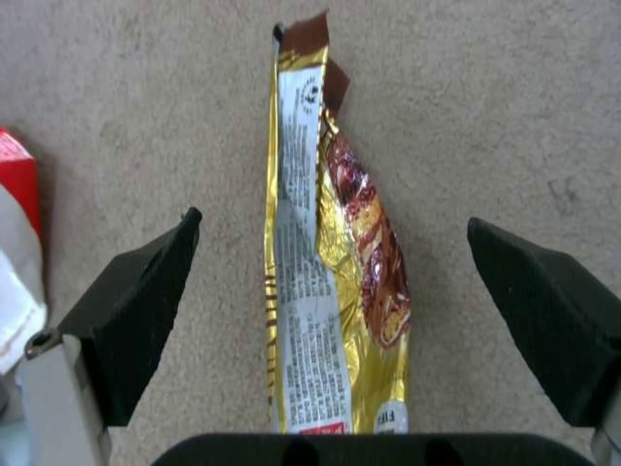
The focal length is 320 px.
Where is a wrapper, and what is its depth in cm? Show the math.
Position in the image: (337, 293)
Endpoints: (265, 224), (389, 222)
Size in the image = sqrt((389 - 265)**2 + (224 - 222)**2) = 124 px
Physical size ~ 6.0 cm
Distance = focal length * physical size / size in the image = 320 * 6.0 / 124 = 15.5 cm
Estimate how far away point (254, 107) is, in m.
0.191
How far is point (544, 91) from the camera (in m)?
0.168
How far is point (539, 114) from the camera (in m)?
0.165
